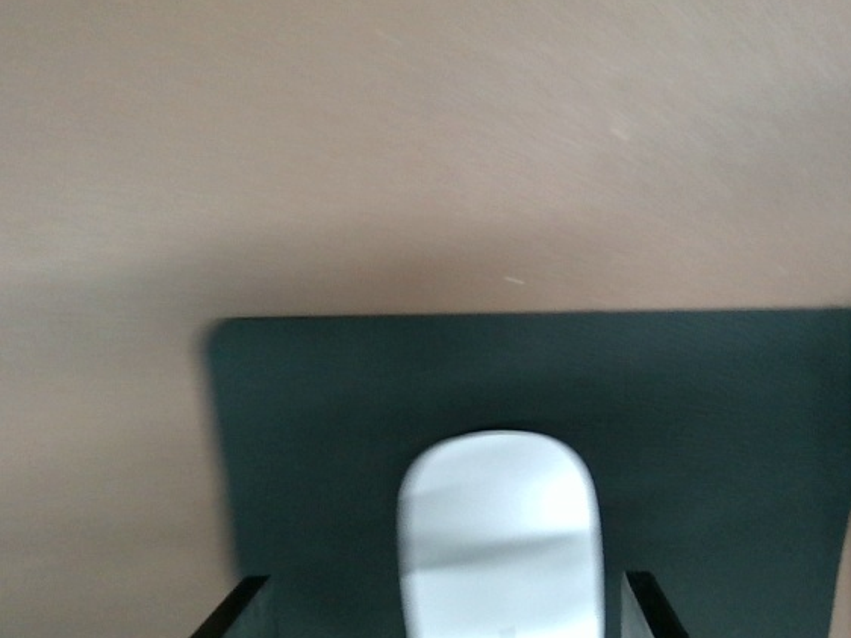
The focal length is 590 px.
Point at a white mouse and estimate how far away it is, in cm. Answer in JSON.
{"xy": [500, 570], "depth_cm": 17.7}
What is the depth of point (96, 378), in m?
0.179
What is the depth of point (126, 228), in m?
0.167
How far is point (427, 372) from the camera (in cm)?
18.1
